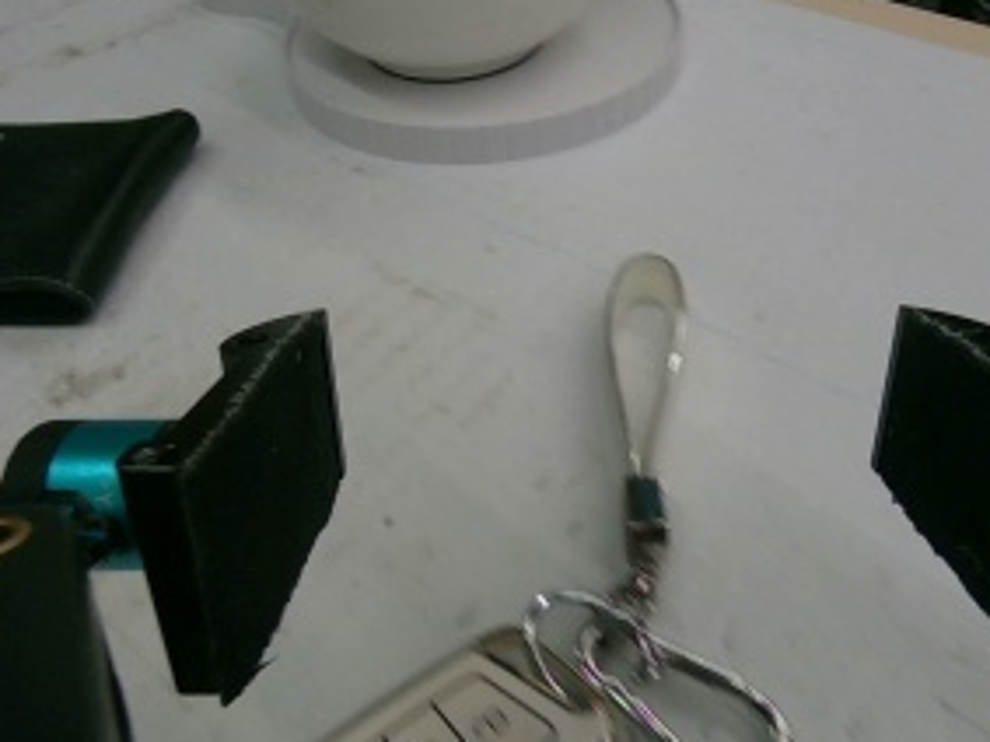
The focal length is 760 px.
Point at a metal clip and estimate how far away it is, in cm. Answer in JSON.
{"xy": [666, 656], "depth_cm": 15.4}
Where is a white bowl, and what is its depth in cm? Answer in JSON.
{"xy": [442, 29], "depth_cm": 25.5}
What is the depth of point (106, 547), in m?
0.076
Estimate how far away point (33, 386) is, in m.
0.213
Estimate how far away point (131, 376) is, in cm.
21.4
